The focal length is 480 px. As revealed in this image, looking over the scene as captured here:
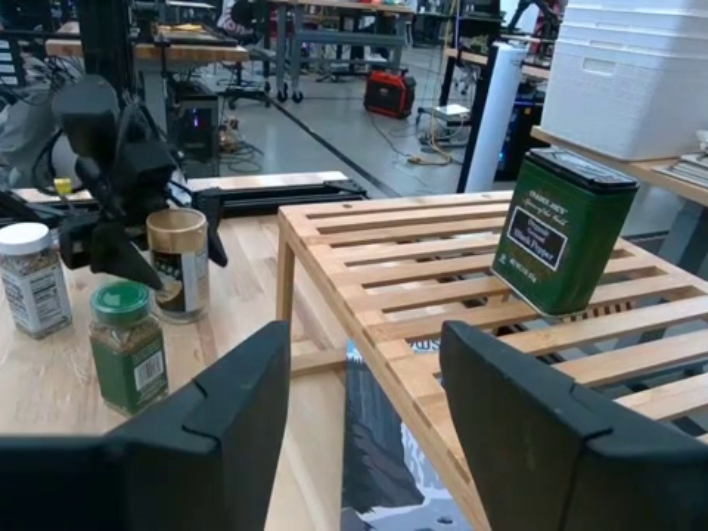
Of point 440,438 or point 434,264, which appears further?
point 434,264

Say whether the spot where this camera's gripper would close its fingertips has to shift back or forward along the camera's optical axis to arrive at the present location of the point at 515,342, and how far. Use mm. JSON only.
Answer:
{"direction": "forward", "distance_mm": 145}

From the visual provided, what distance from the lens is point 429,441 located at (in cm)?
20.0

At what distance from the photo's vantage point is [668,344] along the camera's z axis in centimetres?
27.1

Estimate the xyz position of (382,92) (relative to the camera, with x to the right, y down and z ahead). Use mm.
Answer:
(263, -1640, 4565)

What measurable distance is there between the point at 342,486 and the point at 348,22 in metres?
5.250

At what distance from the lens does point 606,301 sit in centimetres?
30.2

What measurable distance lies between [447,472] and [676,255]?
139.9 cm

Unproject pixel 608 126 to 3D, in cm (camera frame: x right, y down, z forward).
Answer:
(55.2, -30.4, 108.1)

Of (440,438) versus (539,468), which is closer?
(539,468)

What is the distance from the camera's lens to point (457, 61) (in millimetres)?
3590

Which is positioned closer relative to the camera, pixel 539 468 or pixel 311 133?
pixel 539 468

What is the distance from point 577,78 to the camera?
1.122m

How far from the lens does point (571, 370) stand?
239 millimetres

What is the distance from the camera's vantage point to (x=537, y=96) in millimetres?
3120

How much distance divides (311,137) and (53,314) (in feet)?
11.462

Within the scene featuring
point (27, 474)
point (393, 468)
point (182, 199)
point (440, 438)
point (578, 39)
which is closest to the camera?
point (27, 474)

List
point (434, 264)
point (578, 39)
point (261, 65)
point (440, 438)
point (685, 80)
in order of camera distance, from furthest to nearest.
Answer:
point (261, 65) → point (578, 39) → point (685, 80) → point (434, 264) → point (440, 438)

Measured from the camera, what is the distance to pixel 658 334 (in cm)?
29.5

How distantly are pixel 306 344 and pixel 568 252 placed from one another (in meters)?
0.299

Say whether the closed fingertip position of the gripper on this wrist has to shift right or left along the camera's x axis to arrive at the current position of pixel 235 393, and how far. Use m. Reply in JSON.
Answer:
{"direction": "left", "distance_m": 0.020}

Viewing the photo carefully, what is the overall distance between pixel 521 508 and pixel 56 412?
0.423 meters

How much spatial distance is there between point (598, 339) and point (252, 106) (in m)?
4.578

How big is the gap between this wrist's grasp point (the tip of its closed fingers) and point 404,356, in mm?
131

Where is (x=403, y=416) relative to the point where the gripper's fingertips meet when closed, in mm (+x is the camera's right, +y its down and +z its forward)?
(19, 50, 110)

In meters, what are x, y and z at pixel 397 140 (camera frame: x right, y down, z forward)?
(0.346, -1.018, 3.954)

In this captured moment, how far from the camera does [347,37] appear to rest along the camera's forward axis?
4732mm
